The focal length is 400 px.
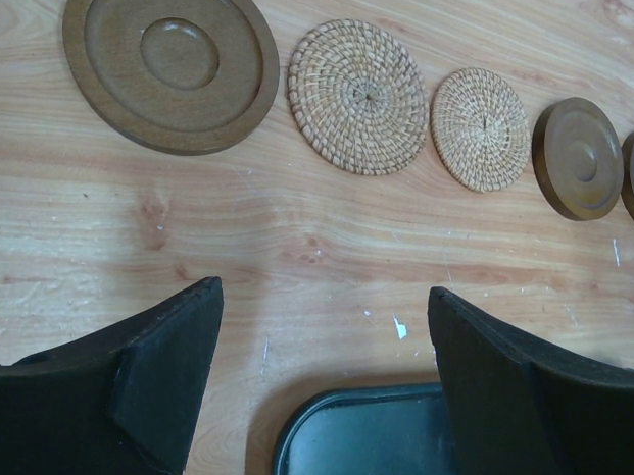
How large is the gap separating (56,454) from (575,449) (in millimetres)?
82

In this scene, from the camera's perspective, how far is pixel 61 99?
20.0cm

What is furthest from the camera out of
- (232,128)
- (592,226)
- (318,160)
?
(592,226)

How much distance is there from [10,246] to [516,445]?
0.215 metres

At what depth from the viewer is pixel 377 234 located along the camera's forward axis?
26.4 centimetres

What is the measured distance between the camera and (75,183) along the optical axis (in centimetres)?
19.9

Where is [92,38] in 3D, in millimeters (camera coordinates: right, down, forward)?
(-112, -99, 200)

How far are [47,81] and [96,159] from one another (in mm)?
44

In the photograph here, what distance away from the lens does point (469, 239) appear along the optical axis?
0.969 ft

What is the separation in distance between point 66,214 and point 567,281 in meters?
0.368

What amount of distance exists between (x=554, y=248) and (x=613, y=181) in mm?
95

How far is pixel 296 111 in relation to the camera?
24.5 cm

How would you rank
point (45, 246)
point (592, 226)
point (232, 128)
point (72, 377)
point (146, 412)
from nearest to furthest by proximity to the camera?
point (72, 377) → point (146, 412) → point (45, 246) → point (232, 128) → point (592, 226)

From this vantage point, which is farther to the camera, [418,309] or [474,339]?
[418,309]

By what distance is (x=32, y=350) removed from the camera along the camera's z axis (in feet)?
0.607

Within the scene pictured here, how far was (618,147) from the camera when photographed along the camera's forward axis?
36.4cm

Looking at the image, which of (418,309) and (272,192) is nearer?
(272,192)

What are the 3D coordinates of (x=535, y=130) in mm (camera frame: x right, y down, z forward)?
(186, -91, 335)

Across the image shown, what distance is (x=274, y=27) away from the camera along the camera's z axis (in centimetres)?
24.9

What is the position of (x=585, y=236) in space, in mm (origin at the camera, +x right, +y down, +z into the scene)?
(242, 0, 350)

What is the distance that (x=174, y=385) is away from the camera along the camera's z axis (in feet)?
0.345

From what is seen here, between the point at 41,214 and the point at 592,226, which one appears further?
the point at 592,226

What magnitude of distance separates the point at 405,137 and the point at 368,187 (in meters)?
0.046
